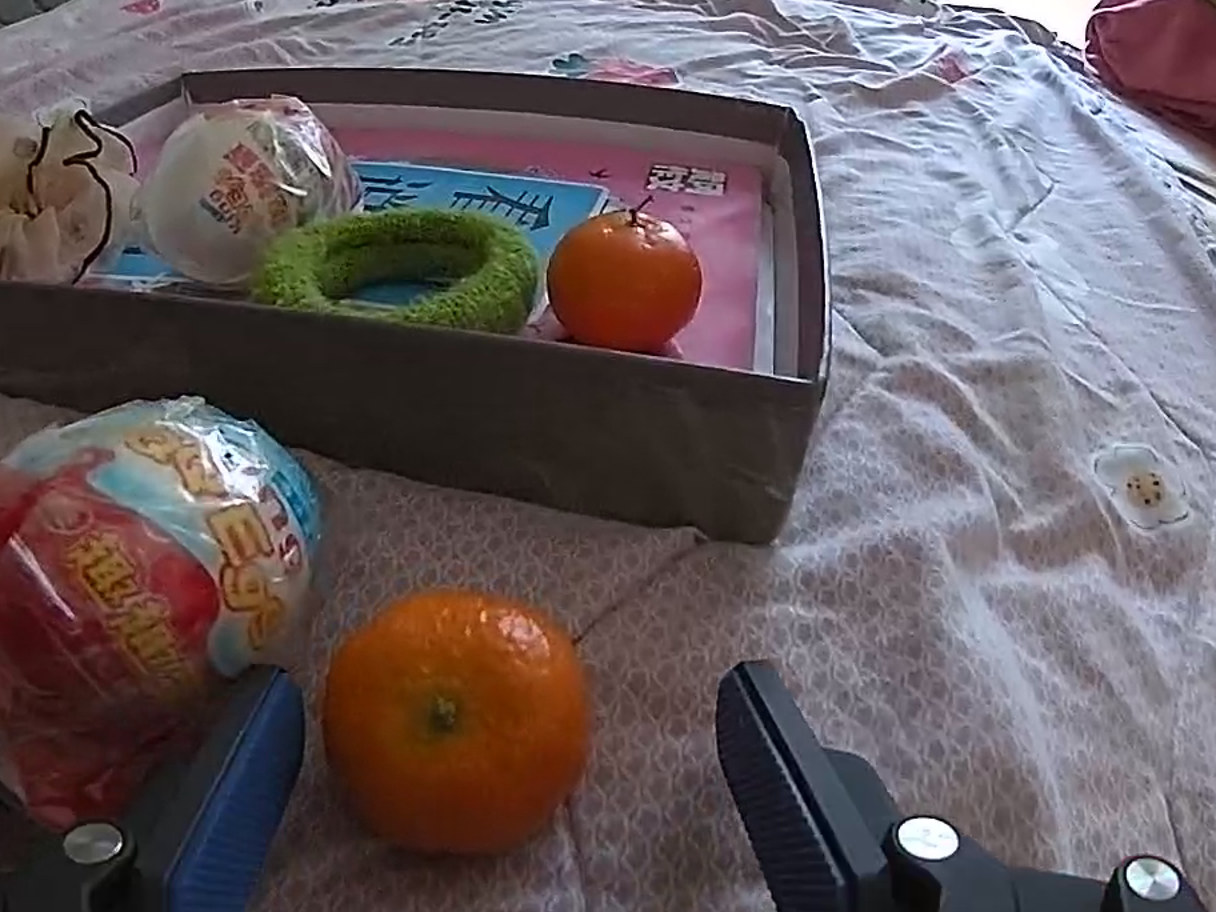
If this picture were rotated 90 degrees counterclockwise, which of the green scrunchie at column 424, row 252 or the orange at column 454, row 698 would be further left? the green scrunchie
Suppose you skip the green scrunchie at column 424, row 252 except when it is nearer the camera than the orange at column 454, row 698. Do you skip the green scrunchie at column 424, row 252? yes
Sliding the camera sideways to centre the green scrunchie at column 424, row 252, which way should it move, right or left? left
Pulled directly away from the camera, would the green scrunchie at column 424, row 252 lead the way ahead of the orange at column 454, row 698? yes
